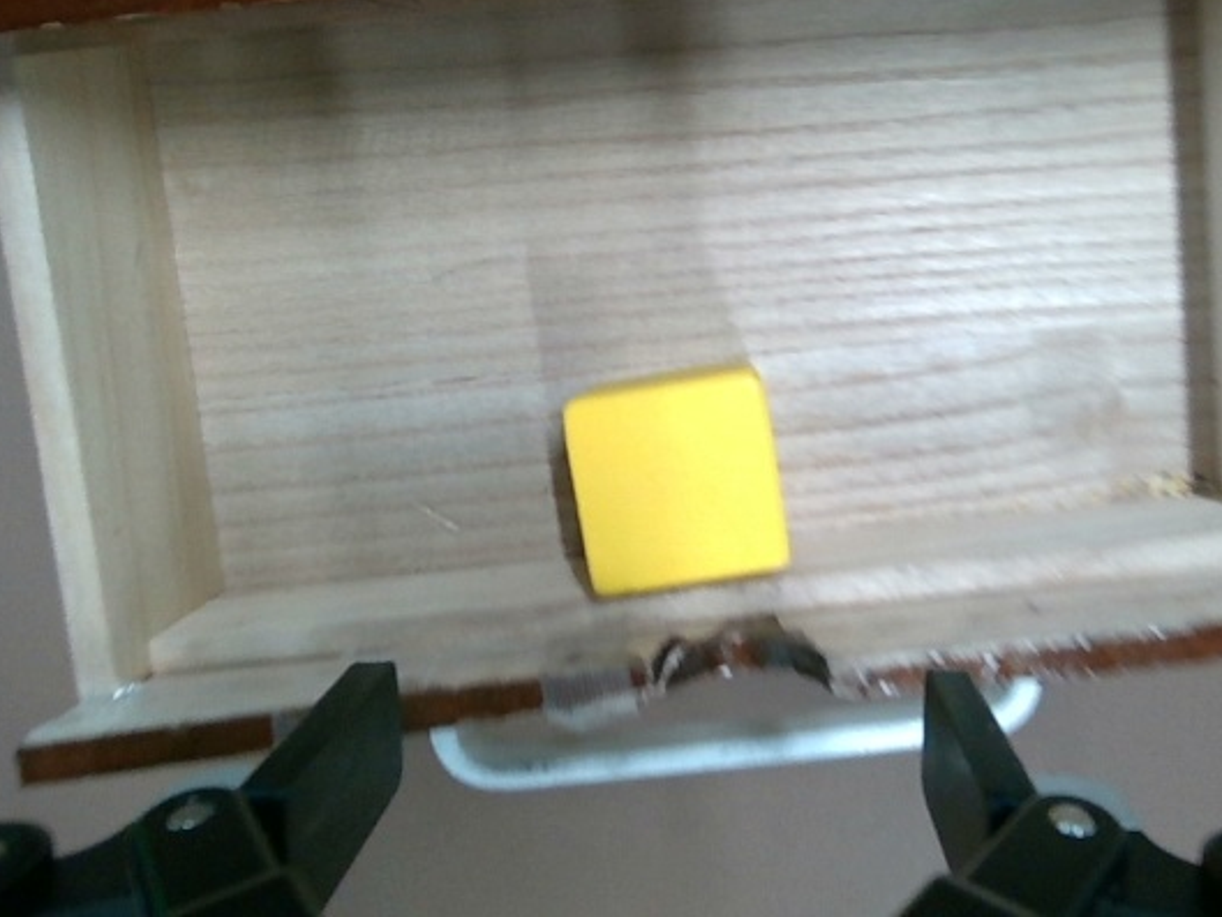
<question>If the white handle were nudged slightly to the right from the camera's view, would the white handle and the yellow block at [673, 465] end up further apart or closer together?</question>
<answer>Closer together</answer>
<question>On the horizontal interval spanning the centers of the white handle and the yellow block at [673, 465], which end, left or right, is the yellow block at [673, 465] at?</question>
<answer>Right</answer>
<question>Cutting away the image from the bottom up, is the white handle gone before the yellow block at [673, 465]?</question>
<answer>Yes</answer>
